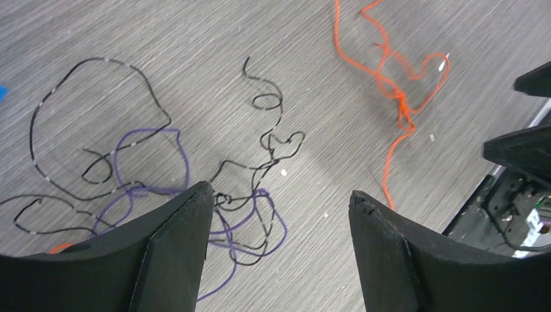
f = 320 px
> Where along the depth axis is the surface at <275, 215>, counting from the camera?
The camera's distance to the surface at <275, 215> comes out to 29.0 cm.
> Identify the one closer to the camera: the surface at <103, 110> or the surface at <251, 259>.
Of the two, the surface at <103, 110> and the surface at <251, 259>, the one nearest the camera is the surface at <103, 110>.
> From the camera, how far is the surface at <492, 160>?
The distance between the lens and the surface at <492, 160> is 22.5 cm.
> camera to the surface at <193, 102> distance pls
By my estimate, the surface at <193, 102> is 26.2 cm from the camera.
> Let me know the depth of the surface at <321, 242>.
By my estimate, the surface at <321, 242> is 30.7 cm from the camera.
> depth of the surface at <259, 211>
From the lens, the surface at <259, 211> is about 28.5 cm away.
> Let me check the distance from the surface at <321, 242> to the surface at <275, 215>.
The 3D distance between the surface at <321, 242> and the surface at <275, 215> comes to 5.6 cm.
